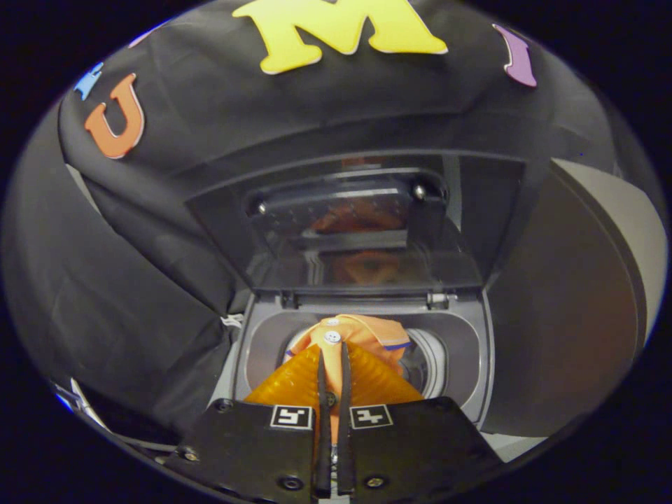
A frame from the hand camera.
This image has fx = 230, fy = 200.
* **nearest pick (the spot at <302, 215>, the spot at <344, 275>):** The spot at <302, 215>.
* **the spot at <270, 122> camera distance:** 377mm.
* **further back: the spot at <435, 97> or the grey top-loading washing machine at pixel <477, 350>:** The spot at <435, 97>.
